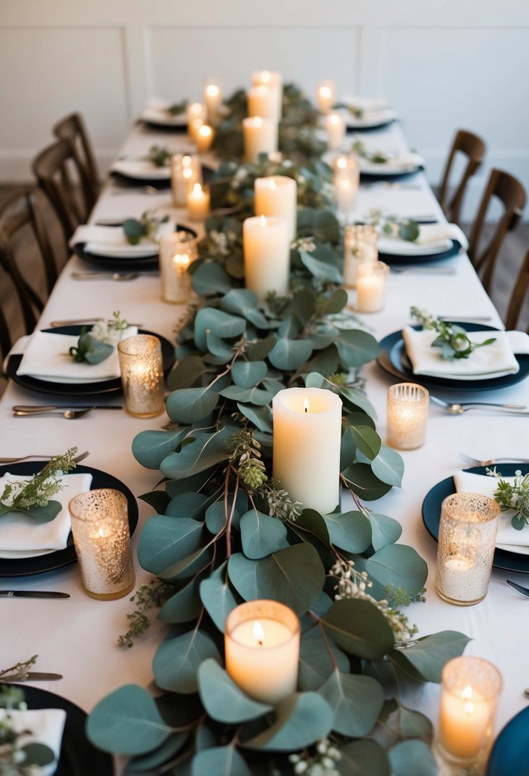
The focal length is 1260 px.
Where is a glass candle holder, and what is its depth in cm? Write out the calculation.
Pixel: (103, 543)
Endpoints: (96, 489), (111, 600)
Apparent size = sqrt((111 - 96)^2 + (600 - 489)^2) = 112 px
True size: about 12.4 cm
Distance from the camera = focal length * true size / apparent size = 1260 * 12.4 / 112 = 139.5 cm
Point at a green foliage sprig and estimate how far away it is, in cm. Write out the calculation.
Pixel: (448, 336)
Endpoints: (409, 313), (473, 351)
Apparent size = sqrt((473 - 409)^2 + (351 - 313)^2) = 74 px
True size: about 10.8 cm
Distance from the camera = focal length * true size / apparent size = 1260 * 10.8 / 74 = 183.9 cm
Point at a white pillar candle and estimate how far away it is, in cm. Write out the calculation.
Pixel: (308, 445)
Endpoints: (302, 388), (317, 510)
Apparent size = sqrt((317 - 302)^2 + (510 - 388)^2) = 123 px
True size: about 14.1 cm
Distance from the camera = focal length * true size / apparent size = 1260 * 14.1 / 123 = 144.4 cm
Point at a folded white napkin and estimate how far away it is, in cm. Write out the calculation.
Pixel: (61, 363)
Endpoints: (22, 357), (119, 360)
Apparent size = sqrt((119 - 22)^2 + (360 - 357)^2) = 97 px
True size: about 14.0 cm
Distance from the camera = focal length * true size / apparent size = 1260 * 14.0 / 97 = 181.9 cm
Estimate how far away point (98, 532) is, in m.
1.39
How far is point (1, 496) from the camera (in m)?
1.52
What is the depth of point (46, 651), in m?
1.37
